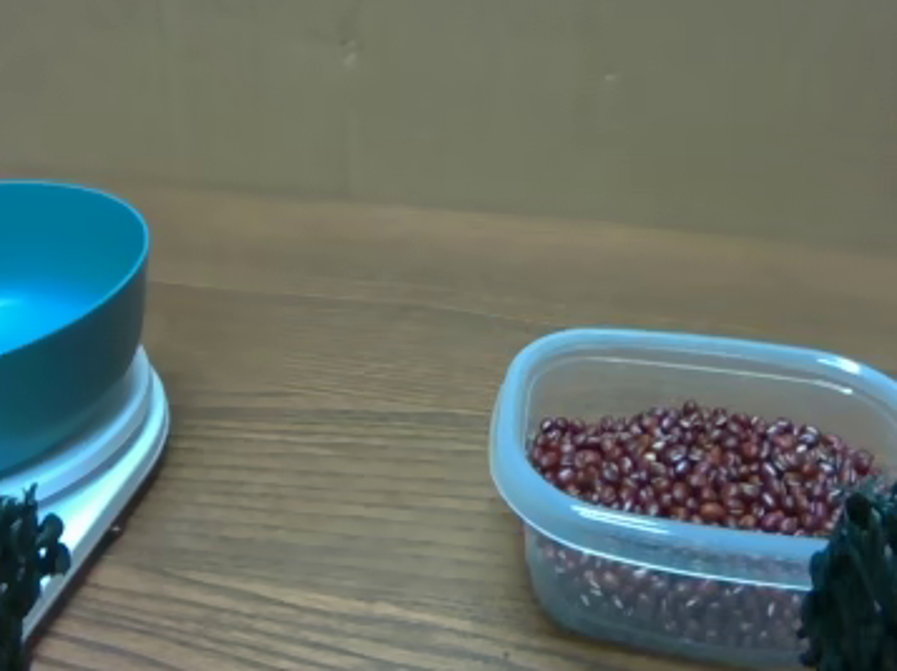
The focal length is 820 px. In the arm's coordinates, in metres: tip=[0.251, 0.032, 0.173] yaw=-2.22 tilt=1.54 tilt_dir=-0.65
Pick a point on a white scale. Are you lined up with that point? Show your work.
White scale: at (109, 458)
Where the gripper would land if lowered vertically: below the image
Error right in the image ~ -0.129 m
Error up in the image ~ 0.185 m
Image right, in the arm's axes = (cos(yaw), sin(yaw)) = (cos(-2.22), sin(-2.22)) = (-0.605, -0.797)
Image up, in the arm's axes = (-sin(yaw), cos(yaw)) = (0.797, -0.605)
Move = error right * image right + error up * image up = -0.129 * (-0.605, -0.797) + 0.185 * (0.797, -0.605) = (0.225, -0.009) m
New position = tip + move = (0.251, 0.032) + (0.225, -0.009) = (0.476, 0.023) m
Distance to move = sqrt(0.225**2 + (-0.009)**2) = 0.225 m
Lined up (within 0.02 m)? 0.225 >= 0.02, so no
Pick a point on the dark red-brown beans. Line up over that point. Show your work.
Dark red-brown beans: at (702, 468)
Where the gripper would land if lowered vertically: below the image
Error right in the image ~ 0.101 m
Error up in the image ~ 0.162 m
Image right, in the arm's axes = (cos(yaw), sin(yaw)) = (cos(-2.22), sin(-2.22)) = (-0.605, -0.797)
Image up, in the arm's axes = (-sin(yaw), cos(yaw)) = (0.797, -0.605)
Move = error right * image right + error up * image up = 0.101 * (-0.605, -0.797) + 0.162 * (0.797, -0.605) = (0.068, -0.179) m
New position = tip + move = (0.251, 0.032) + (0.068, -0.179) = (0.319, -0.147) m
Distance to move = sqrt(0.068**2 + (-0.179)**2) = 0.191 m
Already lined up (within 0.02 m)? 0.191 >= 0.02, so no
